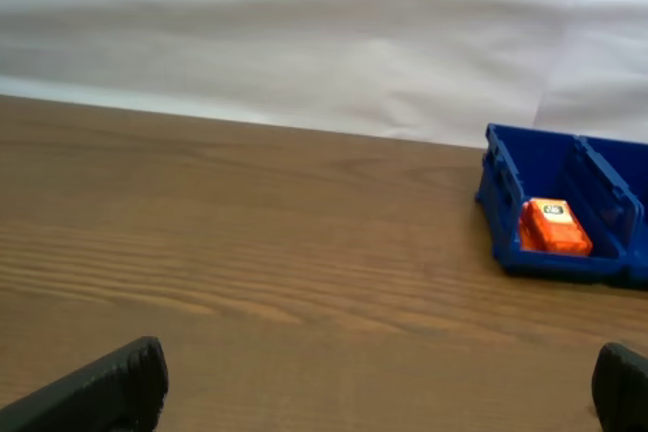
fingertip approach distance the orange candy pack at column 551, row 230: 26.3 centimetres.
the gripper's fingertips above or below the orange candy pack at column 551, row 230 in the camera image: Below.
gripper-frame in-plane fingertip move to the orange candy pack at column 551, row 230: Right: 13.6 centimetres and down: 11.2 centimetres.
